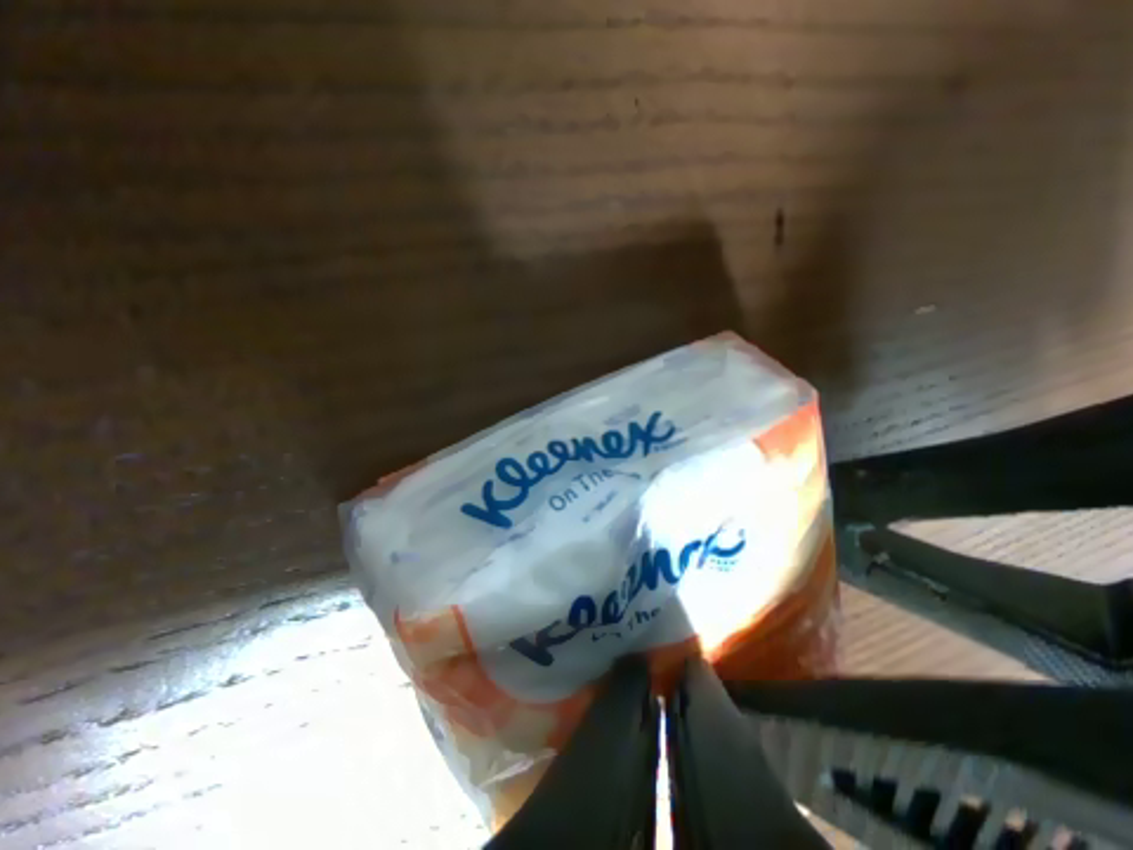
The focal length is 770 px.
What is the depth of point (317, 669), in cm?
9.3
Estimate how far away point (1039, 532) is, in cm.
19.1
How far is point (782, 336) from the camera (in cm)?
11.5
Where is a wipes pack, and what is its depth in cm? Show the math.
Location: (607, 532)
Endpoints: (407, 668), (825, 471)
Size in the image = √((825 − 407)² + (668 − 471)²) = 462 px
Physical size ≈ 5.2 cm
Depth = focal length × physical size ÷ size in the image = 770 × 5.2 ÷ 462 = 8.7 cm
